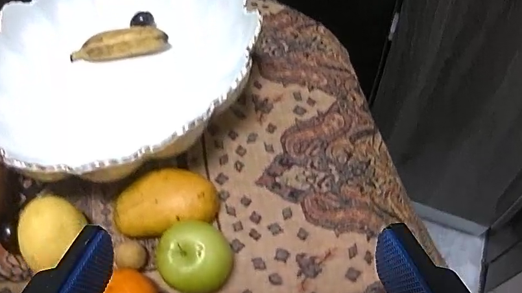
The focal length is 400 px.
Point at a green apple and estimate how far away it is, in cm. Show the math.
Position in the image: (192, 254)
Edges: (155, 257), (233, 257)
Size in pixels = 233 - 155 = 78 px
Real size: about 4.9 cm
Depth = focal length * real size / size in pixels = 400 * 4.9 / 78 = 25.1 cm
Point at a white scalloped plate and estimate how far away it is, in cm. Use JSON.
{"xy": [52, 116], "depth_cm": 35.2}
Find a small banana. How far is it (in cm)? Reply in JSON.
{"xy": [124, 43], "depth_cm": 37.7}
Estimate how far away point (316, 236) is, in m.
0.276
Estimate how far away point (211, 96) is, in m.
0.341
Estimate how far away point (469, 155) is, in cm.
57.2
